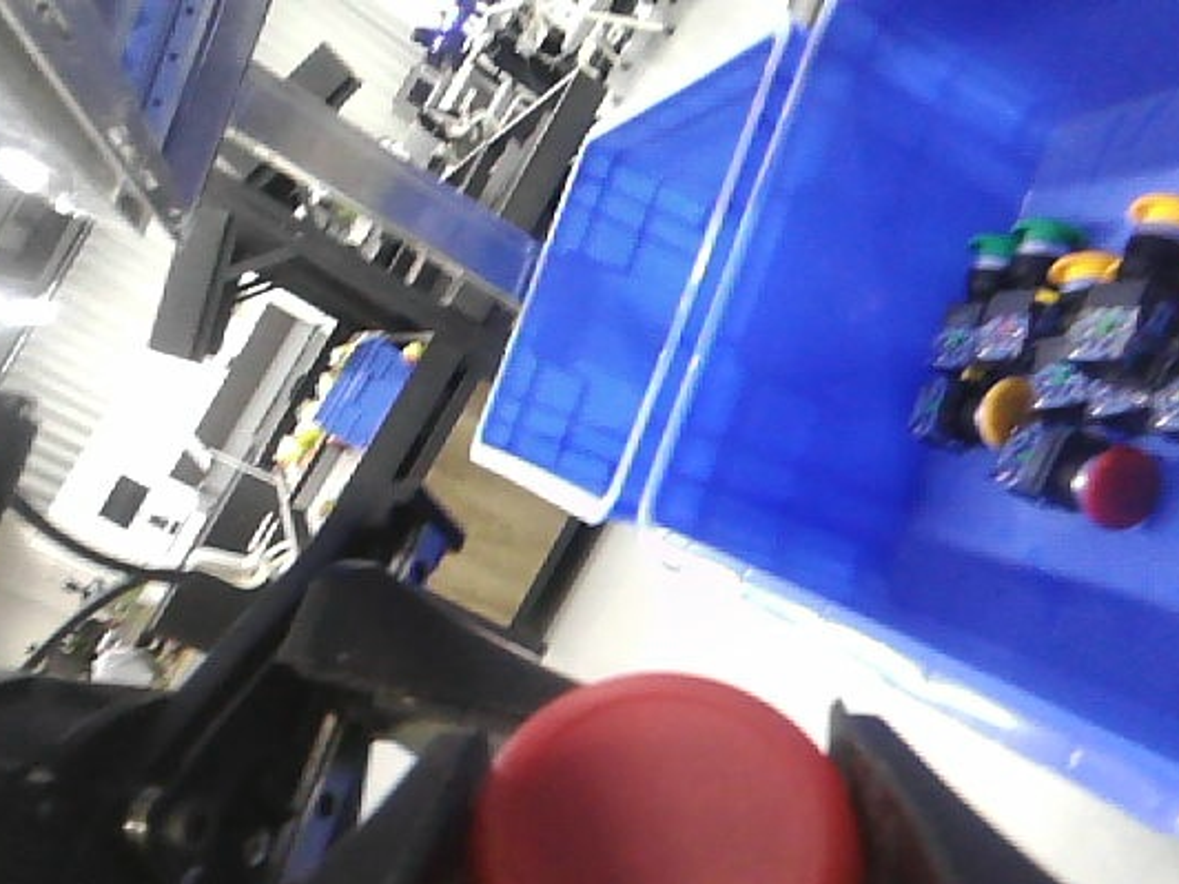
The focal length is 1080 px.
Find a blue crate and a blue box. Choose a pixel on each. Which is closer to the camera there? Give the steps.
Blue crate: at (632, 264), depth ≈ 106.3 cm
Blue box: at (1111, 652), depth ≈ 48.1 cm
Depths: 48.1 < 106.3
Closer to the camera: blue box
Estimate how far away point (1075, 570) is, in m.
0.516
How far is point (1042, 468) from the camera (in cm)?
52.3
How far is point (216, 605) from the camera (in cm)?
20.5
